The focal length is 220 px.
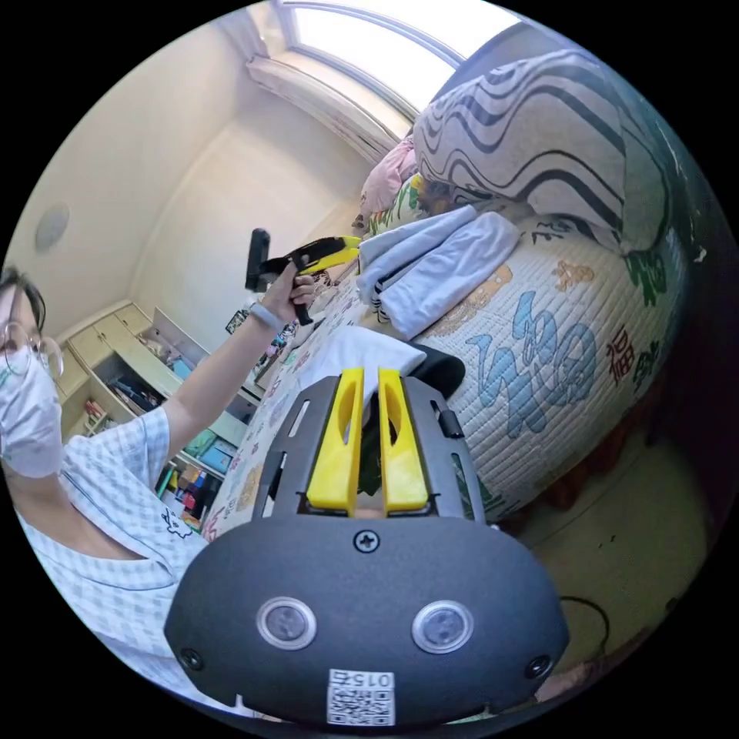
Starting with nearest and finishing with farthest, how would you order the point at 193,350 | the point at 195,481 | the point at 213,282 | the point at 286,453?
the point at 286,453 < the point at 195,481 < the point at 213,282 < the point at 193,350

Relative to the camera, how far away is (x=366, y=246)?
0.34 meters

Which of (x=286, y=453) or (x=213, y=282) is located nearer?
(x=286, y=453)

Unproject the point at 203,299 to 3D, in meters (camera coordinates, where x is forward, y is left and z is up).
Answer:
(1.903, 1.858, 0.850)

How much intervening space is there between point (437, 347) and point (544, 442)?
0.556 ft

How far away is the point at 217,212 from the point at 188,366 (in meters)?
1.85

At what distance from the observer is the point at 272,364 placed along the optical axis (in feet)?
6.13

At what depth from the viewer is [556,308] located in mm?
164

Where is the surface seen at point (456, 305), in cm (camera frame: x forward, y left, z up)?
(30.3, -12.8, 10.5)

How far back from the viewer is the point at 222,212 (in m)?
1.49

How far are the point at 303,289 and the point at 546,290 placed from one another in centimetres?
35.7

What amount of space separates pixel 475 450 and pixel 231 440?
267.8 cm

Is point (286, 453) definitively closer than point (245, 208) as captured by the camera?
Yes

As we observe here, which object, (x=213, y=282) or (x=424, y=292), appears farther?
(x=213, y=282)

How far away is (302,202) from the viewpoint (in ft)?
5.23

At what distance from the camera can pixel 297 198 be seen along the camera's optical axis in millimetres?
1566

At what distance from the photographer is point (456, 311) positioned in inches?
11.56

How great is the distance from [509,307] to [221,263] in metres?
2.54

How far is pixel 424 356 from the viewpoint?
19.9 centimetres

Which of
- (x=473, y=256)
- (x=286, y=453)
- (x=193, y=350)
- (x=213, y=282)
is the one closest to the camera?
(x=286, y=453)

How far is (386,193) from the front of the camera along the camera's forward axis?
922 mm

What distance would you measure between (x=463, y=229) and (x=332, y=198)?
1.96m

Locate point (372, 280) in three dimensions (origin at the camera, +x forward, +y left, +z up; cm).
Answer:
(35.2, -0.2, 16.3)
